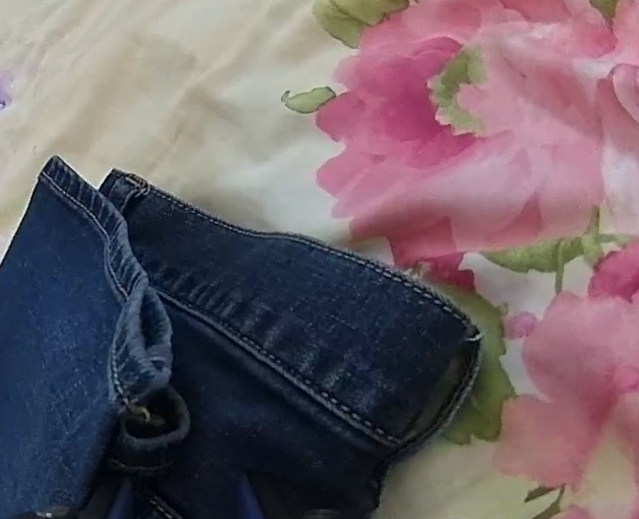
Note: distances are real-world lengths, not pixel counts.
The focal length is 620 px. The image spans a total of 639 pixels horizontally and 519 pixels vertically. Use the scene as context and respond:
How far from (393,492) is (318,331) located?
52mm

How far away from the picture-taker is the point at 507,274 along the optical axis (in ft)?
0.60

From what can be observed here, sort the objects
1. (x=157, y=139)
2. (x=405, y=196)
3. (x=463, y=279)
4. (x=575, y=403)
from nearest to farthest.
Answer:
(x=575, y=403) → (x=463, y=279) → (x=405, y=196) → (x=157, y=139)

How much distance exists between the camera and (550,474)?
149 millimetres

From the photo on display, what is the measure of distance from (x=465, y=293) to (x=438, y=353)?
35 mm

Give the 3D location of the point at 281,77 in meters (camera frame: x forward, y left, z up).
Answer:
(0.274, 0.015, 0.081)

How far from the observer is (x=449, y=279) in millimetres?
194

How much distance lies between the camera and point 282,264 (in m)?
0.17

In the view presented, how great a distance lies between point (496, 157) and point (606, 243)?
1.94 inches

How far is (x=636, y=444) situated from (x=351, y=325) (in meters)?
0.08

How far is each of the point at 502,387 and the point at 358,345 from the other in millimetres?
44

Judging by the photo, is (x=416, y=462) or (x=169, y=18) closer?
(x=416, y=462)

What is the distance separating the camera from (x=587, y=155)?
18.6 cm

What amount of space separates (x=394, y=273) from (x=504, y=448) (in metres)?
0.06

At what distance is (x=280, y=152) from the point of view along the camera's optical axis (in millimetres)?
261

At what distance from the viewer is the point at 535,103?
203 millimetres

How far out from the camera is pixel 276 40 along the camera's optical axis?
0.28 meters

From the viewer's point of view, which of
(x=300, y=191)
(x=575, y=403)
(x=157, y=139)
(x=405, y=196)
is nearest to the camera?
(x=575, y=403)

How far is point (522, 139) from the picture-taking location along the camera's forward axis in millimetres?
201

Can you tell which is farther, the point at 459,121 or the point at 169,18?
the point at 169,18

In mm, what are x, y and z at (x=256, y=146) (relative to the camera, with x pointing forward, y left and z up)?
(270, 26, 49)

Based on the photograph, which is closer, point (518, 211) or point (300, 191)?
point (518, 211)

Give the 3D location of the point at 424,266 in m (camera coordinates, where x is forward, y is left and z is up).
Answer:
(0.201, -0.034, -0.002)
